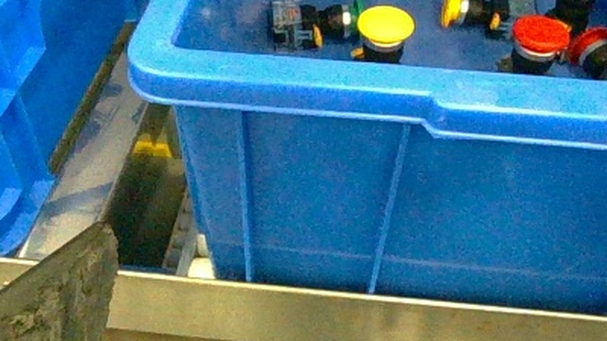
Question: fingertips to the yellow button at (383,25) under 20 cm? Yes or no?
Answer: no

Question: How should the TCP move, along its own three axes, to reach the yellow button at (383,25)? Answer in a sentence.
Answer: The fingertips will meet the yellow button at (383,25) after a gripper-frame move of 5.1 cm right, 9.5 cm down and 34.4 cm forward.

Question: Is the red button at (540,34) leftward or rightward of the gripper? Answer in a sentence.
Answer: With the gripper as reference, the red button at (540,34) sits to the right.

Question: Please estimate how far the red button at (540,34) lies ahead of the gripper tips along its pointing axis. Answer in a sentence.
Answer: Along the tool axis, the red button at (540,34) sits beyond the tool tip by 36.0 cm.

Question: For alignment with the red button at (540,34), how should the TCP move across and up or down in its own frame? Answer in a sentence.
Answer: To line the gripper up with the red button at (540,34) in its own frame, it should move 17.6 cm right and 10.9 cm down.

